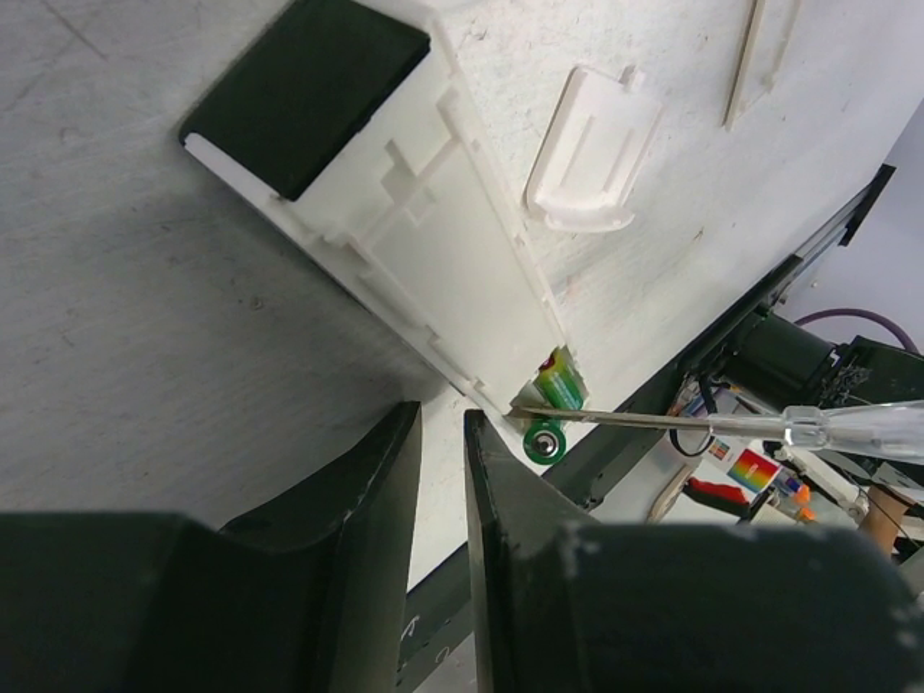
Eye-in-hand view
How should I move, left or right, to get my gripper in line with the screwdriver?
right
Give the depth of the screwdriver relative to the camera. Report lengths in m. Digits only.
0.113
